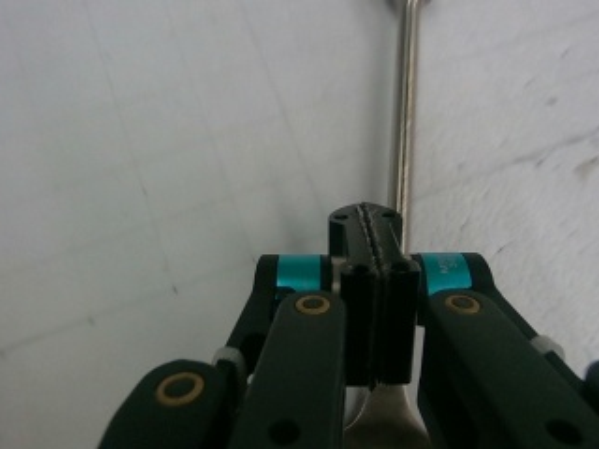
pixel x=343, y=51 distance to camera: 0.133 metres
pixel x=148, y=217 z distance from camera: 0.121 metres
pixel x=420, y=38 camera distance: 0.134 metres
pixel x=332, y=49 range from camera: 0.133 metres
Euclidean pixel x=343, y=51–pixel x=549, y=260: 0.093 metres
